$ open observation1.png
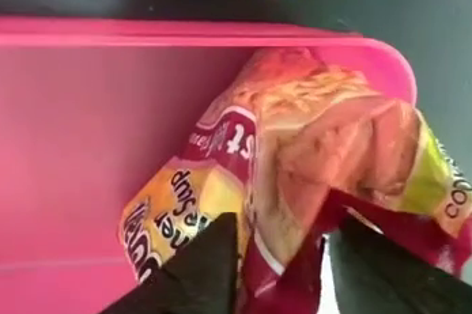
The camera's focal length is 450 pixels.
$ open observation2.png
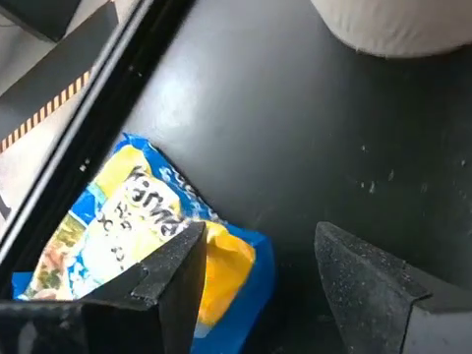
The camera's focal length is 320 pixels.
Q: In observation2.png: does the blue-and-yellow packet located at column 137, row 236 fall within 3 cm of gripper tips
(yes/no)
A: no
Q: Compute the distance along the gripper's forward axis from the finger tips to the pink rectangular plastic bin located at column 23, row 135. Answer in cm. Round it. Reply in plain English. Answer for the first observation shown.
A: Depth-wise, along the approach, the pink rectangular plastic bin located at column 23, row 135 lies in front of the fingers by 9 cm.
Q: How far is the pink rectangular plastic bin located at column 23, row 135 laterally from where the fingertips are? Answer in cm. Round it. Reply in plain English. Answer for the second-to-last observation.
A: I need to move sideways to line up with the pink rectangular plastic bin located at column 23, row 135, and the move is 11 cm to the left.
